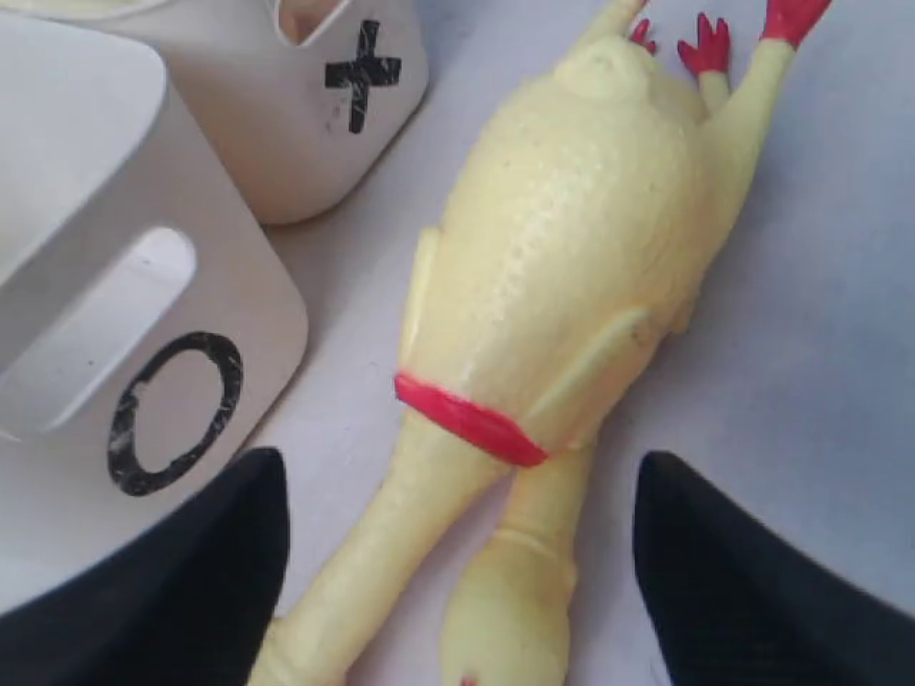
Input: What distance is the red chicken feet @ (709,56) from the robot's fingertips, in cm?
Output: That's about 33.5cm.
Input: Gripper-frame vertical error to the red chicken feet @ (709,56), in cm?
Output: Go 6.7cm up.
